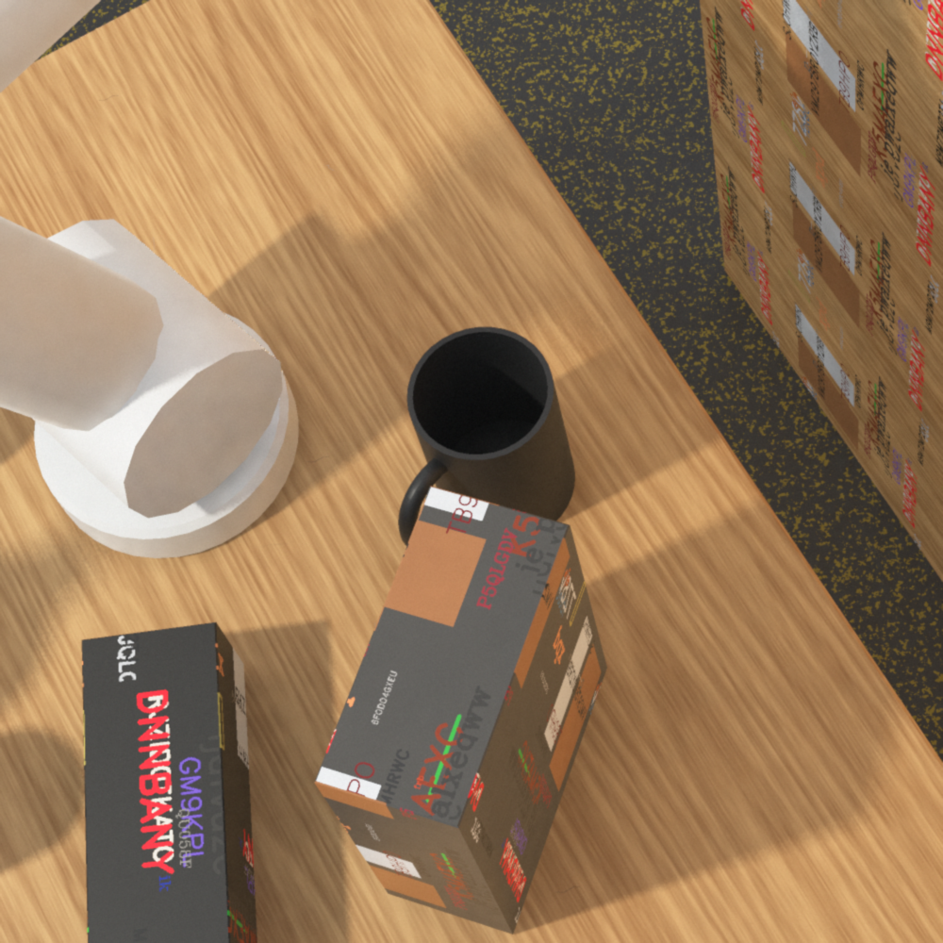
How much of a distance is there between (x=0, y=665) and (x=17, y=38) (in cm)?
43.1

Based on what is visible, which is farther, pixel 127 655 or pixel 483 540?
pixel 127 655

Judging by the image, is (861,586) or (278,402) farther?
(861,586)

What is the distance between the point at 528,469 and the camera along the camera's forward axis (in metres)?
1.250

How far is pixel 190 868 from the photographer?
3.951 feet

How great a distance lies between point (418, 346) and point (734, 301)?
0.851 meters

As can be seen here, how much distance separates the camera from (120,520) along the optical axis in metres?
1.321

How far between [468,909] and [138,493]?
0.267 metres

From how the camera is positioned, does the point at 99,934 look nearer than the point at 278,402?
Yes

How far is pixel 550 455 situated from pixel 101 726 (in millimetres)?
264

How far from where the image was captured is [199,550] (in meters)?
1.339

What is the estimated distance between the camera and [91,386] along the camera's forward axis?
3.917 ft

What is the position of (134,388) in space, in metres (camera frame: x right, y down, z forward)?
(-0.167, -0.041, 1.223)

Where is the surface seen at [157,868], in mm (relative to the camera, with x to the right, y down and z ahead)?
(-153, 194, 1207)

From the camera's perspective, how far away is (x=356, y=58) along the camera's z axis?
1.463 meters

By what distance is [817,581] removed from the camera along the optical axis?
1.289 m

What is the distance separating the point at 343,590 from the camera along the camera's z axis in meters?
1.324

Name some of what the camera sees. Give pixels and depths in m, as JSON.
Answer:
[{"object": "box", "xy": [468, 709], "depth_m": 1.083}]
